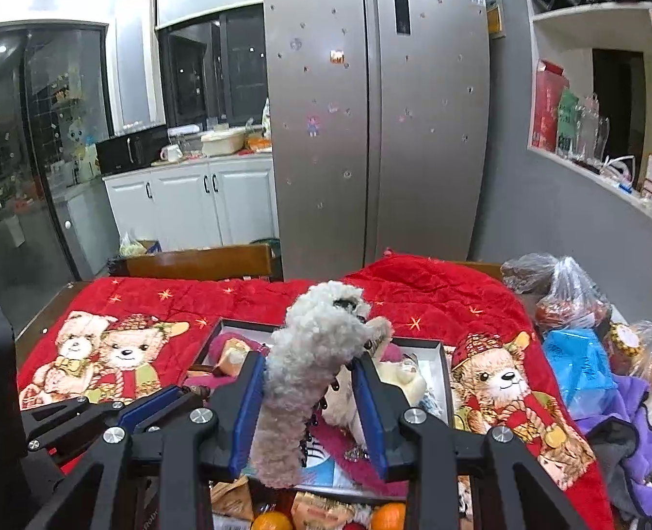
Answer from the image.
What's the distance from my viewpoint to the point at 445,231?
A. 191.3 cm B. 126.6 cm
B

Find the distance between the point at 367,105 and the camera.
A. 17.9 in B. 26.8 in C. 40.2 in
C

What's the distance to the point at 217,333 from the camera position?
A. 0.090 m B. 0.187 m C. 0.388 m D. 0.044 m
C

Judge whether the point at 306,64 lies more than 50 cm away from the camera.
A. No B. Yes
B

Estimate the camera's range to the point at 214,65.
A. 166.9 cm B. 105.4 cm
A

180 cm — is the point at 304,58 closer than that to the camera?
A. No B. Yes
B

